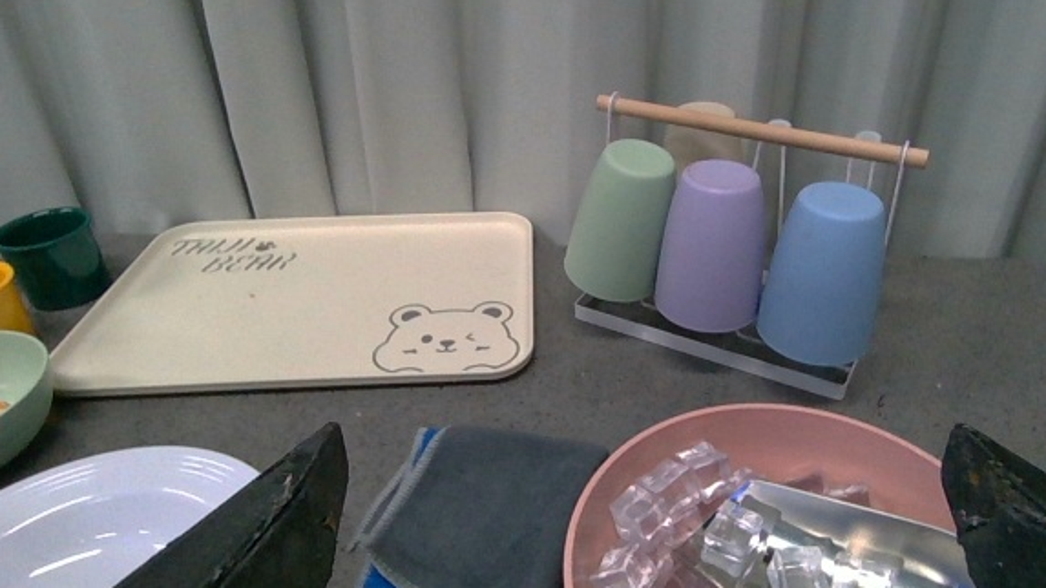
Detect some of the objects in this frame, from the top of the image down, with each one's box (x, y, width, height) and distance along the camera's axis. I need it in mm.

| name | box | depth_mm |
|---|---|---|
| cup drying rack | [575, 93, 354, 307] | 560 |
| plastic cup | [564, 139, 111, 164] | 534 |
| plastic cup | [655, 159, 112, 173] | 492 |
| plastic cup | [758, 183, 127, 182] | 466 |
| beige bear tray | [51, 212, 482, 184] | 648 |
| clear ice cube | [675, 440, 57, 60] | 377 |
| clear ice cube | [610, 484, 60, 62] | 360 |
| clear ice cube | [701, 502, 64, 75] | 322 |

